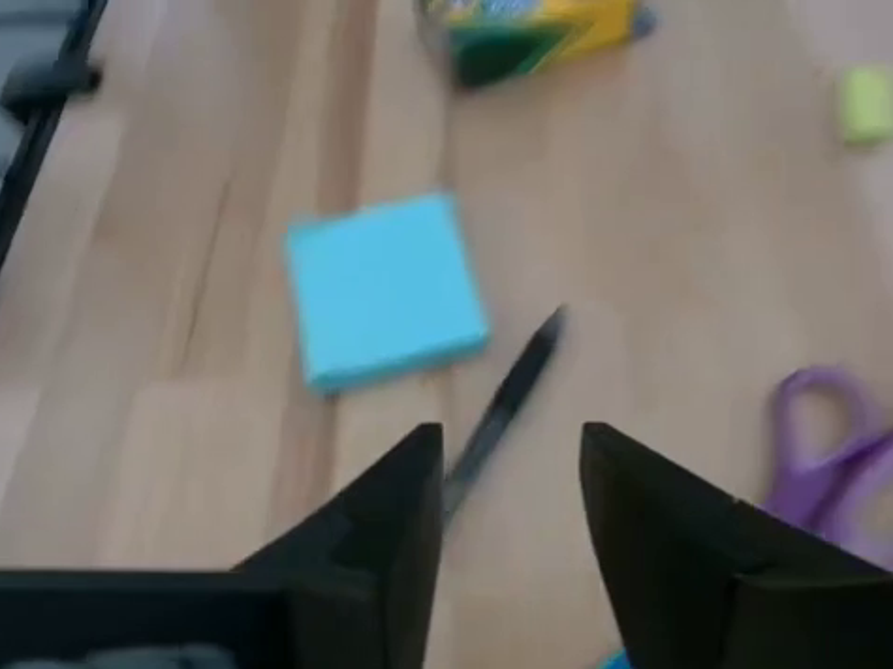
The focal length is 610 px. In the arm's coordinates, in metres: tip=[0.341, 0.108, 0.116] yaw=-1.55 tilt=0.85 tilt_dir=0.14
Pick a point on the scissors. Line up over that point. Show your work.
Scissors: at (882, 451)
Spot straight below the gripper: (529, 553)
Offset right in the picture ≈ 0.129 m
Offset up in the picture ≈ 0.031 m
Picture right, in the arm's axes = (cos(yaw), sin(yaw)) = (cos(-1.55), sin(-1.55)) = (0.021, -1.000)
Picture up, in the arm's axes = (-sin(yaw), cos(yaw)) = (1.000, 0.021)
Move = offset right × picture right + offset up × picture up = 0.129 × (0.021, -1.000) + 0.031 × (1.000, 0.021) = (0.034, -0.128) m
Target = tip + move = (0.341, 0.108) + (0.034, -0.128) = (0.375, -0.020) m
Distance to move = √(0.034² + (-0.128)²) = 0.132 m
Already lined up (within 0.02 m)? 0.132 ≥ 0.02, so no
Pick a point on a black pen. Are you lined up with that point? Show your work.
Black pen: at (502, 399)
Spot straight below the gripper: (529, 553)
Offset right in the picture ≈ -0.007 m
Offset up in the picture ≈ 0.058 m
Picture right, in the arm's axes = (cos(yaw), sin(yaw)) = (cos(-1.55), sin(-1.55)) = (0.021, -1.000)
Picture up, in the arm's axes = (-sin(yaw), cos(yaw)) = (1.000, 0.021)
Move = offset right × picture right + offset up × picture up = -0.007 × (0.021, -1.000) + 0.058 × (1.000, 0.021) = (0.058, 0.008) m
Target = tip + move = (0.341, 0.108) + (0.058, 0.008) = (0.399, 0.116) m
Distance to move = √(0.058² + 0.008²) = 0.059 m
Lined up (within 0.02 m)? 0.059 ≥ 0.02, so no
